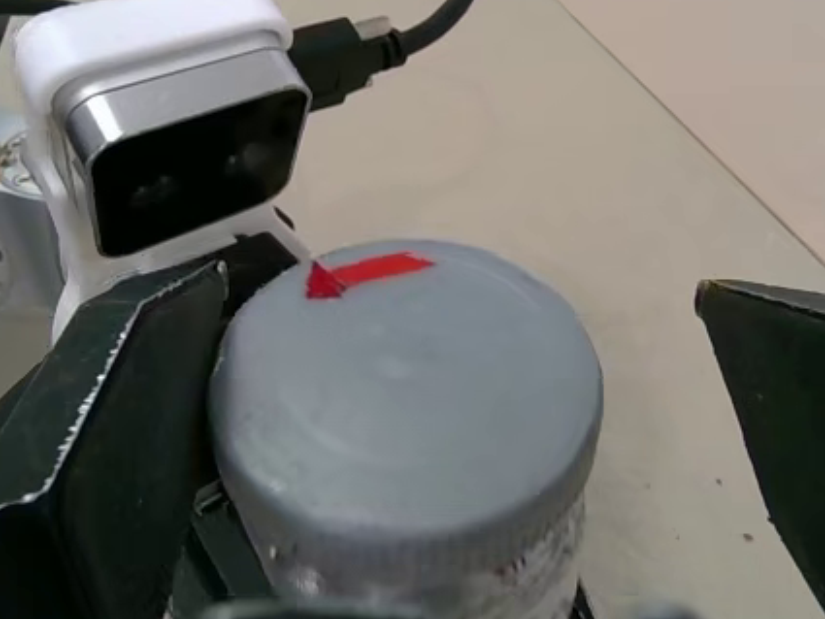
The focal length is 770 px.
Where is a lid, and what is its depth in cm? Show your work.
Pixel: (406, 389)
Edges: (210, 408), (600, 408)
Span in pixels = 600 - 210 = 390 px
Physical span ≈ 4.5 cm
Depth = focal length * physical span / span in pixels = 770 * 4.5 / 390 = 8.9 cm
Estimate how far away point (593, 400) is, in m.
0.089
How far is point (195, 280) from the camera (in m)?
0.091
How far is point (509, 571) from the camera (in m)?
0.081
